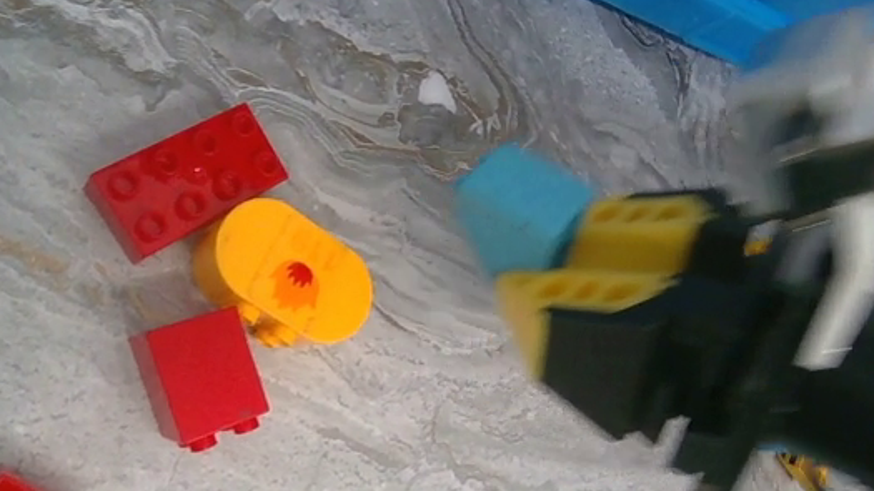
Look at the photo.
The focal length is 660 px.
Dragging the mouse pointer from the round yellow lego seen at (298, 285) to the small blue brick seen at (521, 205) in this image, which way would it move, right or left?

Right.

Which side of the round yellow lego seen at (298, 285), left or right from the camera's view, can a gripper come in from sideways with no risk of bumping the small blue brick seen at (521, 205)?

Left.

